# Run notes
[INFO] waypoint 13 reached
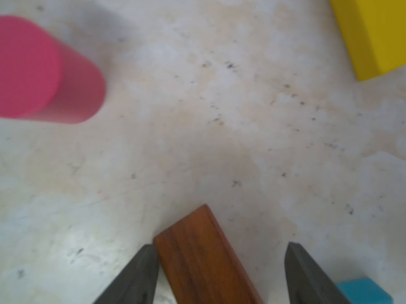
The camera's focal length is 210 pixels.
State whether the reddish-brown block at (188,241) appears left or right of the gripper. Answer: Left.
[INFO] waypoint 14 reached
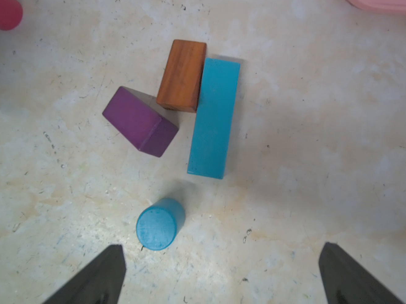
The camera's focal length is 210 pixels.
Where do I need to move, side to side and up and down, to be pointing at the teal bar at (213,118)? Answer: 0 inches to the left, 1 inch up.
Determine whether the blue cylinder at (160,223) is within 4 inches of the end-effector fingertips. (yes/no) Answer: Yes.
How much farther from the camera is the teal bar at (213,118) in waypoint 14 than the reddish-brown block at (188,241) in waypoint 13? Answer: 3 inches.
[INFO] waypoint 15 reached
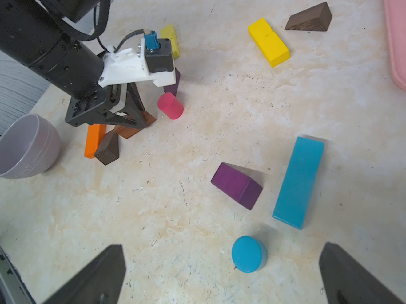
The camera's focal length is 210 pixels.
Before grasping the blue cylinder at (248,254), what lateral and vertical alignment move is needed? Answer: 1 inch to the right, 4 inches down.
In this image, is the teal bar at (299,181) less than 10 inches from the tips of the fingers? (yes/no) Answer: Yes.
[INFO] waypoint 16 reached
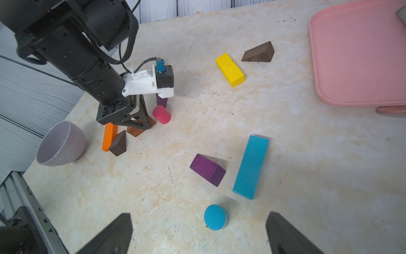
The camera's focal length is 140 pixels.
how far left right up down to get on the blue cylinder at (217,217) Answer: 1 inch to the right, 3 inches down.
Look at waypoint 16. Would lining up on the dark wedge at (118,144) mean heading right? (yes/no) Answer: No.
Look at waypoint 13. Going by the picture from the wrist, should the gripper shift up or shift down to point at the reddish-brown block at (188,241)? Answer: Up.
